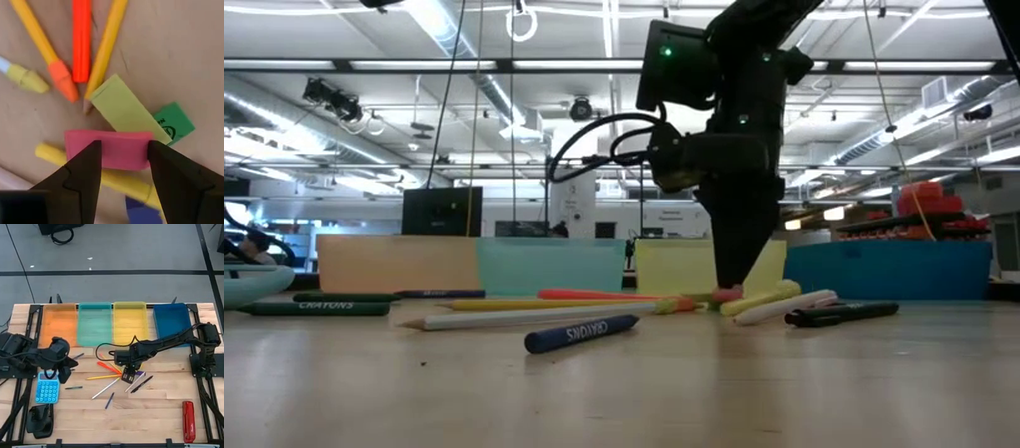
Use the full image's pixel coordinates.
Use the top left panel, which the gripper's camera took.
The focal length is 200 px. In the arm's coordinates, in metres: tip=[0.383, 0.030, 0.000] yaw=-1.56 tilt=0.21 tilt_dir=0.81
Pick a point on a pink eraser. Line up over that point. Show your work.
Pink eraser: pixel (108, 149)
Going straight down, the gripper lands at: (129, 146)
Gap right in the picture ~ -0.010 m
Gap up in the picture ~ 0.001 m
Picture right, in the arm's axes = (cos(yaw), sin(yaw)) = (cos(-1.56), sin(-1.56)) = (0.011, -1.000)
Picture up, in the arm's axes = (-sin(yaw), cos(yaw)) = (1.000, 0.011)
Move = gap right * picture right + gap up * picture up = -0.010 * (0.011, -1.000) + 0.001 * (1.000, 0.011) = (0.001, 0.010) m
New position = tip + move = (0.383, 0.030) + (0.001, 0.010) = (0.384, 0.040) m
Distance to move = sqrt(0.001**2 + 0.010**2) = 0.010 m
Already lined up (within 0.02 m)? 0.010 < 0.02, so yes
